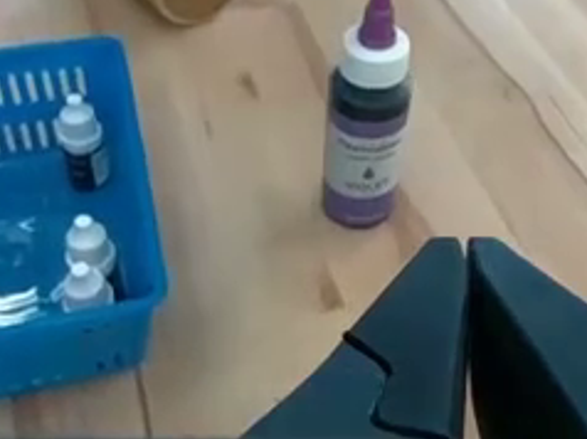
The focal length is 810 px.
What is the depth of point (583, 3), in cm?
53.8
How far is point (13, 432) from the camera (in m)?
0.28
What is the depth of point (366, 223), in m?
0.37
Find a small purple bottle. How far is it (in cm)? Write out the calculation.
Pixel: (368, 85)
Edge pixels: (328, 103), (406, 109)
Span in pixels = √((406 − 328)² + (109 − 103)²) = 78 px
Physical span ≈ 3.2 cm
Depth = focal length × physical span / span in pixels = 810 × 3.2 / 78 = 33.2 cm
